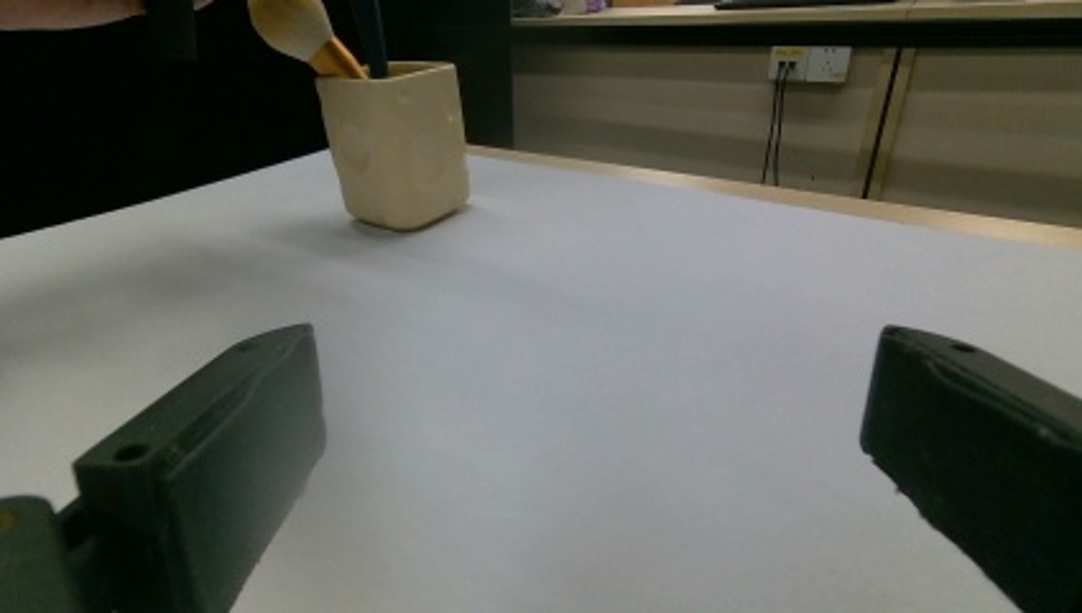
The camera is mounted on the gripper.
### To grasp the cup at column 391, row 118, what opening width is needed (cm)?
Just about 9.7 centimetres.

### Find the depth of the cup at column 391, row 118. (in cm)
Its depth is about 36.8 centimetres.

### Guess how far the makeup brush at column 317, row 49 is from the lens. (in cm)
Estimated at 37.3 centimetres.

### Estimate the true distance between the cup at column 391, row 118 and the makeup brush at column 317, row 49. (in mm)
~71 millimetres

